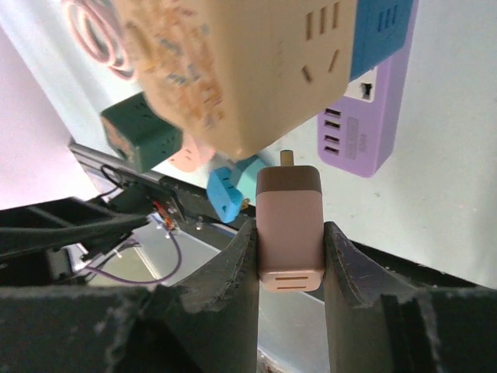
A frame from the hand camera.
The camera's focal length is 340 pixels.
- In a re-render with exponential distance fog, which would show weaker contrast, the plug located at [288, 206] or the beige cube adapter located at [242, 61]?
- The plug.
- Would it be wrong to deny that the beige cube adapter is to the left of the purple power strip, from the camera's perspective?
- Yes.
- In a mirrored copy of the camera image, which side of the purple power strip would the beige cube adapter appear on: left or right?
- Right.
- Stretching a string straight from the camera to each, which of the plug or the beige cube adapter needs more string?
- The plug.
